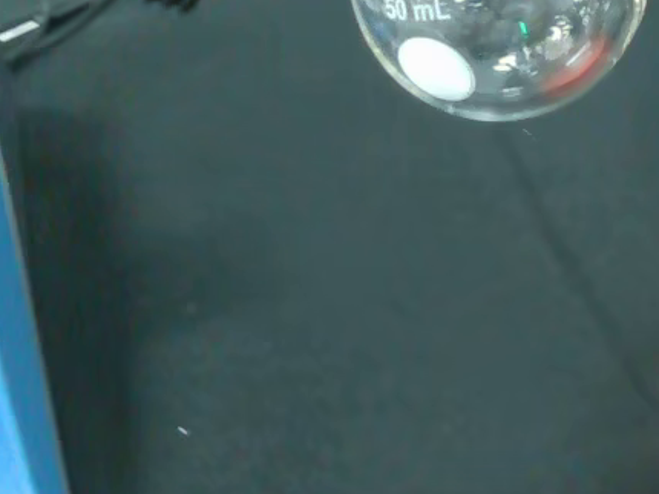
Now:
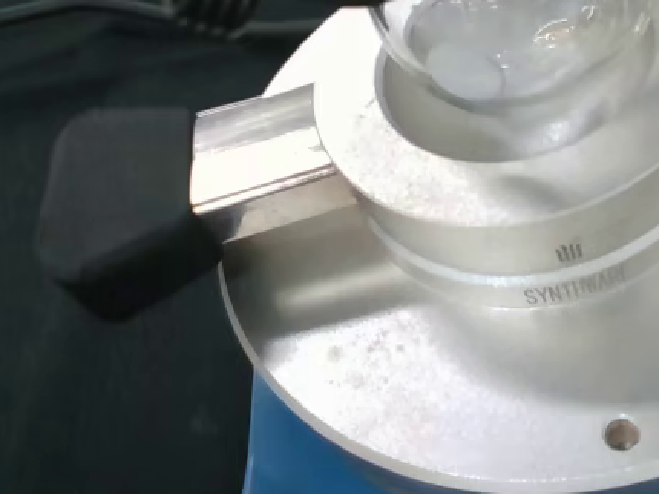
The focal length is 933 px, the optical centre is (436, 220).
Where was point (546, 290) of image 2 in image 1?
out of view
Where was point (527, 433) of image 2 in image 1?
out of view
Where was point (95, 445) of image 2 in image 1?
out of view
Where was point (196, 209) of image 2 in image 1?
out of view
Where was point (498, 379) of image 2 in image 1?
out of view
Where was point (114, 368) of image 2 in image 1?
out of view
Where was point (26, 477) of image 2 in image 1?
out of view
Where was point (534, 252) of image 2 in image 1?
out of view
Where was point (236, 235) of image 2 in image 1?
out of view
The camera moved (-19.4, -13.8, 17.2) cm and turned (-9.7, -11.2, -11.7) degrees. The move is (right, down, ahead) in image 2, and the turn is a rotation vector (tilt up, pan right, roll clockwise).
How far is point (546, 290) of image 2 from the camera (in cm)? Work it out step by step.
In image 1: out of view, so can't triangulate
Depth by eye ≈ 16.5 cm
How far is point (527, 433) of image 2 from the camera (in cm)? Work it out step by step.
In image 1: out of view, so can't triangulate
Depth by eye ≈ 15.7 cm
